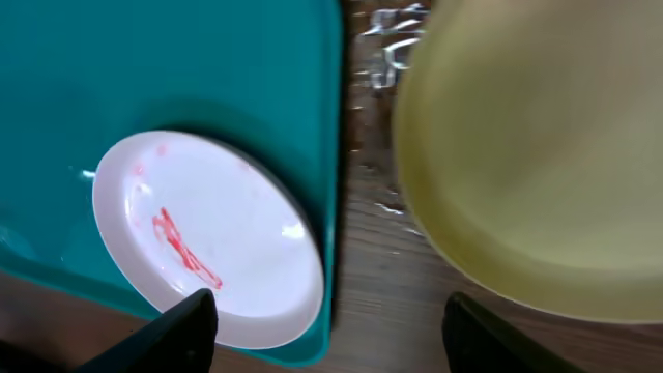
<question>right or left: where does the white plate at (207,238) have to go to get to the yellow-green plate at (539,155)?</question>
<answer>Right</answer>
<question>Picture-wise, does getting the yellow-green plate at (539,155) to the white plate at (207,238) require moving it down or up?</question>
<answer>Down</answer>
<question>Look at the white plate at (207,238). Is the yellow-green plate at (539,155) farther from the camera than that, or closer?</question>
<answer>Closer</answer>
